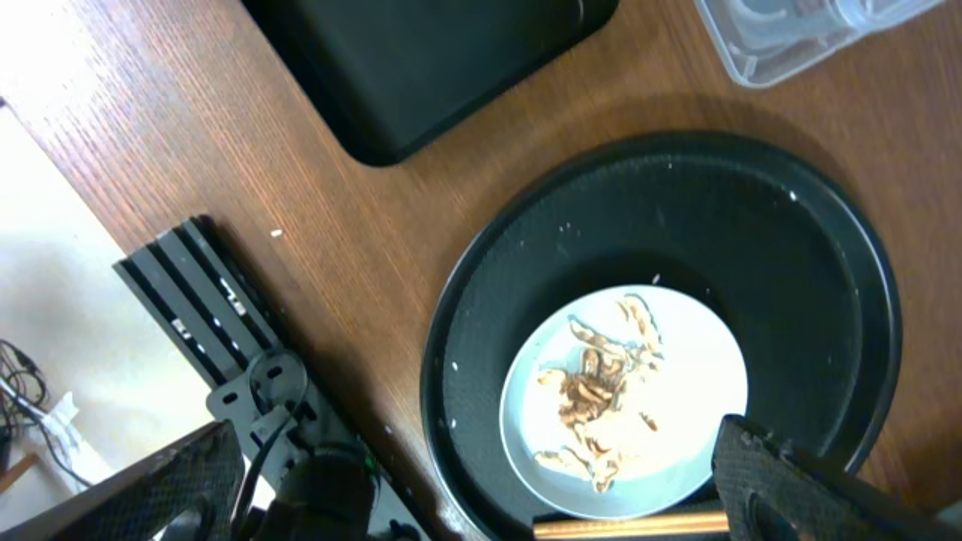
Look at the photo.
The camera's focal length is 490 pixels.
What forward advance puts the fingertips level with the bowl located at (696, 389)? 22.9 centimeters along the approach axis.
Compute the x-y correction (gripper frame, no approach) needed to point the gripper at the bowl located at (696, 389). Move 16.7 centimeters to the right and 17.7 centimeters down.
